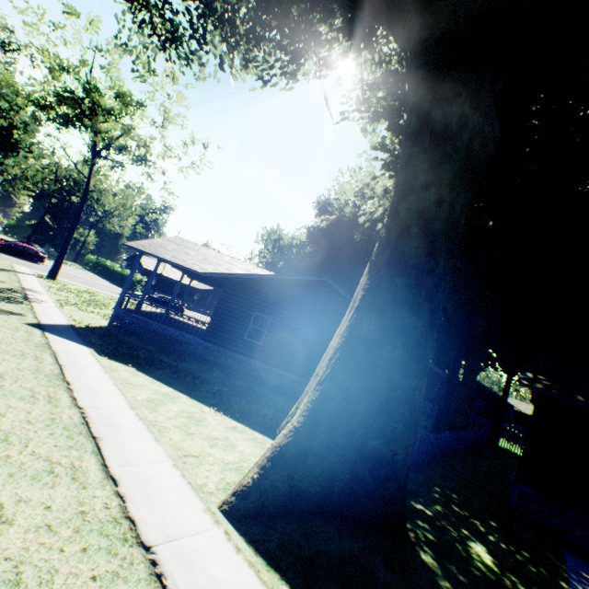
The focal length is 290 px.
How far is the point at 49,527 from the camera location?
3.53 meters

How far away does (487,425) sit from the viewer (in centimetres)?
4275

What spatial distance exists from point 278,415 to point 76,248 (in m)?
74.7

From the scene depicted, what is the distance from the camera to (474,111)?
7855mm

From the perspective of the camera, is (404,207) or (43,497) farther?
(404,207)

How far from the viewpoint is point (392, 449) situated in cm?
641

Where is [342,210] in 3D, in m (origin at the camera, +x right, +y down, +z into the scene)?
(5.02, -8.76, 30.62)

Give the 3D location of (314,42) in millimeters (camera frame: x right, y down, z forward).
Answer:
(966, -12286, 14375)

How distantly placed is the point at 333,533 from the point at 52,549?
177 inches

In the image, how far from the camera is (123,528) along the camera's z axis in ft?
12.8

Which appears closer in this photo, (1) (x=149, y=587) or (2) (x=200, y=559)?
(1) (x=149, y=587)

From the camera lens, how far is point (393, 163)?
15.2m

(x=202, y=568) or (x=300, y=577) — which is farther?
(x=300, y=577)

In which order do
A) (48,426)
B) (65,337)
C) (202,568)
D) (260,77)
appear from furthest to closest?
(260,77) > (65,337) > (48,426) > (202,568)

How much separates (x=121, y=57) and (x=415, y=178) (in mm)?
22523

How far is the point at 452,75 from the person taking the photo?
7844 millimetres

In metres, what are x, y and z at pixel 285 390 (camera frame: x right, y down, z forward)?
(-0.48, 5.26, 16.09)

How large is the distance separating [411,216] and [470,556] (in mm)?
7959

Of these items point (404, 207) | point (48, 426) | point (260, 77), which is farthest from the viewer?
point (260, 77)

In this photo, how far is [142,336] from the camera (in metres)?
16.7

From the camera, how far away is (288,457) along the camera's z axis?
5.63 metres

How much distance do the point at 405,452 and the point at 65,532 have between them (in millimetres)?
6038

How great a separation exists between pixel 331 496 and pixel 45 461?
201 inches
